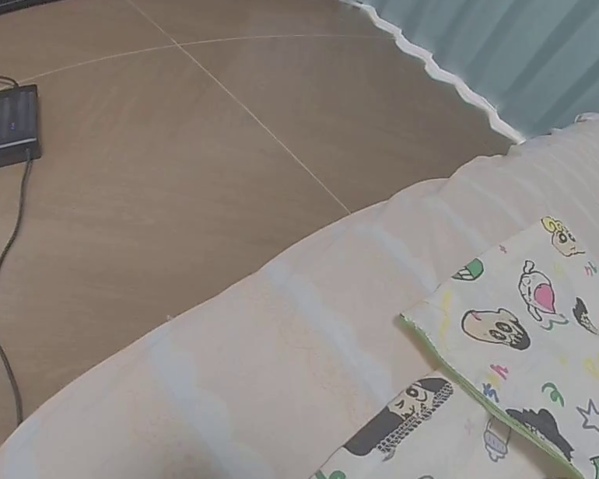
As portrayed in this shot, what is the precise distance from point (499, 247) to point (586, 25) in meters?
1.485

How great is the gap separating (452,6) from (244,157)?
49.00 inches

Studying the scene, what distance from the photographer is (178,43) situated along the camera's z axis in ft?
3.872

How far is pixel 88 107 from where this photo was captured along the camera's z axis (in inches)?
35.85

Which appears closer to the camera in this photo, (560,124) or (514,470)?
(514,470)

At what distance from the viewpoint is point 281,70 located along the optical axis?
1.247m

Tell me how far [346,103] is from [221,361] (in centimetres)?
117.6

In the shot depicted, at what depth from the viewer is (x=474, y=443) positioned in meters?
0.166

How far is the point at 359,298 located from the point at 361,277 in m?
0.018

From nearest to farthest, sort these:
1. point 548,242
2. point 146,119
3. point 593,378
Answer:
1. point 593,378
2. point 548,242
3. point 146,119

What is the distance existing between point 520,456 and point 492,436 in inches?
0.82

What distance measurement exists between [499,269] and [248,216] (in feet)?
2.012

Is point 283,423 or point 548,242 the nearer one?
point 283,423

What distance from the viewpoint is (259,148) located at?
0.977 m

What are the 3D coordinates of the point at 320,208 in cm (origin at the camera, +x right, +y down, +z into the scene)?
(4.5, -6.8, 90.7)

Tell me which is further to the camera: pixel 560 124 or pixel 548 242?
pixel 560 124

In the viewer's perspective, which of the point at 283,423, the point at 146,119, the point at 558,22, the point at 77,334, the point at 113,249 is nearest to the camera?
the point at 283,423

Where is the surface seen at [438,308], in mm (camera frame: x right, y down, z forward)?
(80, 38, 224)

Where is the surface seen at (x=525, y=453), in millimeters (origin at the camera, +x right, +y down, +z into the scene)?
(118, 110, 169)

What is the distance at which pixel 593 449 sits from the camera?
182 mm

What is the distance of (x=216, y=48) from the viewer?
4.001 ft

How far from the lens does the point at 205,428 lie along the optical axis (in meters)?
0.151

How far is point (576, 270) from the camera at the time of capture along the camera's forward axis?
0.296 m
